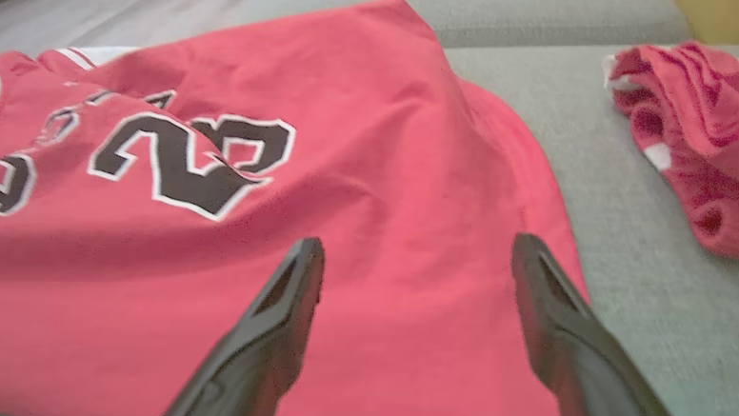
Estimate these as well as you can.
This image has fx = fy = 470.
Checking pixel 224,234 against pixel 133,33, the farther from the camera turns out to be pixel 133,33.
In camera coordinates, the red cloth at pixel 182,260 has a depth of eighteen centimetres.
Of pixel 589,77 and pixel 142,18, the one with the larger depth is pixel 142,18.
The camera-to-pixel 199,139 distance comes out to twenty-one centimetres.
